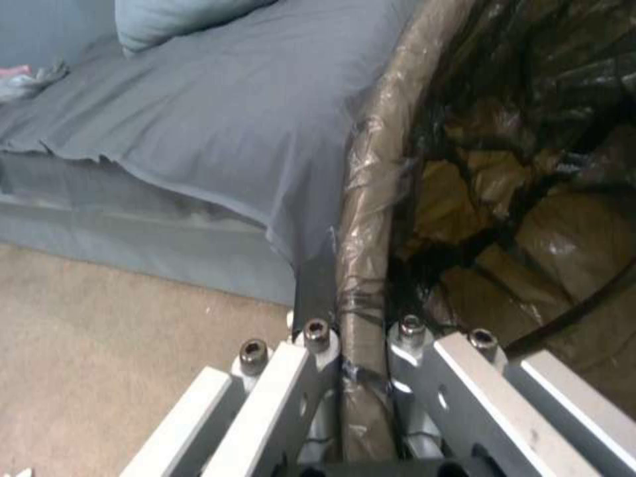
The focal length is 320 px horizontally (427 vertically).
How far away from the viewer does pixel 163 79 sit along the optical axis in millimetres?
607

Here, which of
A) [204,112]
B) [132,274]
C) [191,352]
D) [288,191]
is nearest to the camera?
[288,191]

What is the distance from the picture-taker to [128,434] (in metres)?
0.514

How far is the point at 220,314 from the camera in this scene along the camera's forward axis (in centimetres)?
63.6

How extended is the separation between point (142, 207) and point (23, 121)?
1.467 feet

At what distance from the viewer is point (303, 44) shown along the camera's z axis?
51.4cm

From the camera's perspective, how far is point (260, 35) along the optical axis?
626mm

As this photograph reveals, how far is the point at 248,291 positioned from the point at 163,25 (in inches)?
23.02

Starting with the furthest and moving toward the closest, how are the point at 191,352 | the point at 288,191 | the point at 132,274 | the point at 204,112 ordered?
the point at 132,274
the point at 191,352
the point at 204,112
the point at 288,191

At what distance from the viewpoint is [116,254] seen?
76.9 centimetres

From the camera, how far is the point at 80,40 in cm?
119.9

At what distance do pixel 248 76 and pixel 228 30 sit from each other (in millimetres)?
313

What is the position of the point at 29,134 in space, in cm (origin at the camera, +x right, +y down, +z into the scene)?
(-55.1, -15.7, 61.9)

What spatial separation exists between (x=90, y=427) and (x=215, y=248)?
304 mm

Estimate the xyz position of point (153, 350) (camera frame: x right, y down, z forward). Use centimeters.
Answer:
(-31.3, 15.3, 62.3)

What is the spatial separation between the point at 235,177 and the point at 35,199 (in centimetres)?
57.9

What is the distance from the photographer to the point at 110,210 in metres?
0.556

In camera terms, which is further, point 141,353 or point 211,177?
point 141,353

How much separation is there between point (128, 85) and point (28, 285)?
0.572 metres

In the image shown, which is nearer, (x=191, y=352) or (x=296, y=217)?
(x=296, y=217)

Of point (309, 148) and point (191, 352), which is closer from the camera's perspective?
point (309, 148)

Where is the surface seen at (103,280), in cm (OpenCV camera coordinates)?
(-53.3, 6.9, 80.7)

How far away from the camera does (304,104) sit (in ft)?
1.213
